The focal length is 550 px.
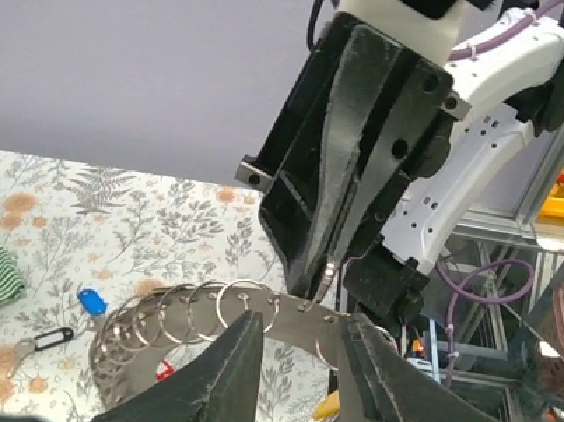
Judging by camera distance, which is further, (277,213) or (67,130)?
(67,130)

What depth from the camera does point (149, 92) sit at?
86.6cm

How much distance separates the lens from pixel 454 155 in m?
0.581

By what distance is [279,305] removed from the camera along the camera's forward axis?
0.197 m

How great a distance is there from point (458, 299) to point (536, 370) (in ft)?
0.454

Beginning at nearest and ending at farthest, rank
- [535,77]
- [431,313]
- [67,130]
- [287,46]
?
[535,77], [431,313], [287,46], [67,130]

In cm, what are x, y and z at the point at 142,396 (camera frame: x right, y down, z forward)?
(-2.2, 3.0, 8.6)

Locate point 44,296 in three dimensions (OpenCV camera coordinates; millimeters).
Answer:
(-296, 108, 684)

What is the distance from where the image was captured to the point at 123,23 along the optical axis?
0.804 metres

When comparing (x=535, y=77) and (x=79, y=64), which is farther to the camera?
(x=79, y=64)

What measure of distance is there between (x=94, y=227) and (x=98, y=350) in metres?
0.611

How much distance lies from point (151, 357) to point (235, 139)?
2.329 feet

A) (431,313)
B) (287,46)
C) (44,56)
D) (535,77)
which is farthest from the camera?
(44,56)

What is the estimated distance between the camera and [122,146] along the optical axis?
0.935 meters

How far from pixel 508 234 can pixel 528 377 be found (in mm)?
280

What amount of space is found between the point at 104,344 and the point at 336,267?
9.6 cm

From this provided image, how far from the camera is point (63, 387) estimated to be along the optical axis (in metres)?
0.589

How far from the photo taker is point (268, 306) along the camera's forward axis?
0.647 ft

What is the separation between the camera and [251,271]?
0.752 m

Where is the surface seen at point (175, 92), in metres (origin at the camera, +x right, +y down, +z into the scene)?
(-0.162, -0.180, 0.859)

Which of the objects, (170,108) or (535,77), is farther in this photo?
(170,108)

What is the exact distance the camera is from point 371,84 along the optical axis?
0.781 ft

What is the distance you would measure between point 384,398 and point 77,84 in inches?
35.00
